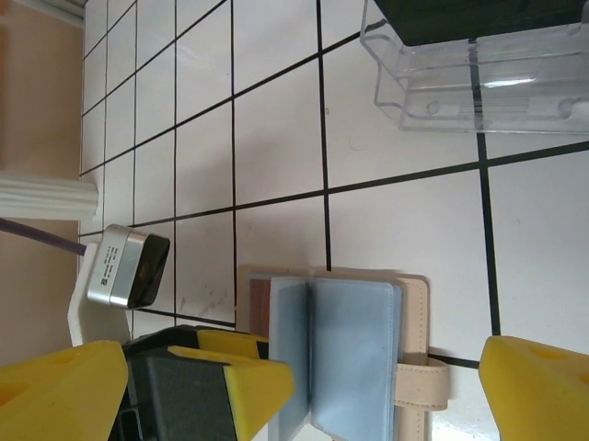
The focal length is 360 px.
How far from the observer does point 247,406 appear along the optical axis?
15.9 centimetres

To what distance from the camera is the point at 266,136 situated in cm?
29.1

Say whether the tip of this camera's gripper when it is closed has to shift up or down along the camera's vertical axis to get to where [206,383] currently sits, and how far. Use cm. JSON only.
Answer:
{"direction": "down", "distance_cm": 3.5}

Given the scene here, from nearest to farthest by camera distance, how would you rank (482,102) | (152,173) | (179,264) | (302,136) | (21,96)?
(482,102) → (302,136) → (179,264) → (152,173) → (21,96)

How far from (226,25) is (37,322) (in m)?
0.555

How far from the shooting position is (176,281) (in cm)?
37.4

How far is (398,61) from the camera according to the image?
0.214 meters

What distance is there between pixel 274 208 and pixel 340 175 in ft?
0.210

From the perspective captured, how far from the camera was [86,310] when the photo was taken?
18.4 centimetres

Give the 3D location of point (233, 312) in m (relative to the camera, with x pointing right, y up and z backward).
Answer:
(-0.052, -0.075, -0.309)

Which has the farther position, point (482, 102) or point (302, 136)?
point (302, 136)

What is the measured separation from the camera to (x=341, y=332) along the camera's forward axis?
0.724 ft

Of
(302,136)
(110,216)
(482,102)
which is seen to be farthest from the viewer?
(110,216)

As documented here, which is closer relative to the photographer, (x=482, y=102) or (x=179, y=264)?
(x=482, y=102)

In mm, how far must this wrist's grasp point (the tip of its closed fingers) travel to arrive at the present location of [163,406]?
98

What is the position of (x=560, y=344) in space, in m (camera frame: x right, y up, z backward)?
(0.116, -0.053, -0.157)

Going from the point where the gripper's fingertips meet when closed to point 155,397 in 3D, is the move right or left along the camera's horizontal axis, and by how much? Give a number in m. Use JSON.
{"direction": "left", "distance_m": 0.063}

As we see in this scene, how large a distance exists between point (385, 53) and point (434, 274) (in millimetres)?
135

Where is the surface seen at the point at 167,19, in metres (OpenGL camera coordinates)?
(-0.144, 0.235, -0.412)

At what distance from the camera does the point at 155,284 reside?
219mm

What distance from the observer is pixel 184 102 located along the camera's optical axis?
0.379m

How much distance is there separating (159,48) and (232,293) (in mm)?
307

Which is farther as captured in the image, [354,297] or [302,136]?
[302,136]

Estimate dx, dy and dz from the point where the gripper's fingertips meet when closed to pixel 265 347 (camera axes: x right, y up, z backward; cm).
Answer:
(-2.0, -4.2, -13.2)

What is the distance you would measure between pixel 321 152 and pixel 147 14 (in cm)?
35.4

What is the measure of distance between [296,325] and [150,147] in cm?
30.3

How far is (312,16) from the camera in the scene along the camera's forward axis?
10.35 inches
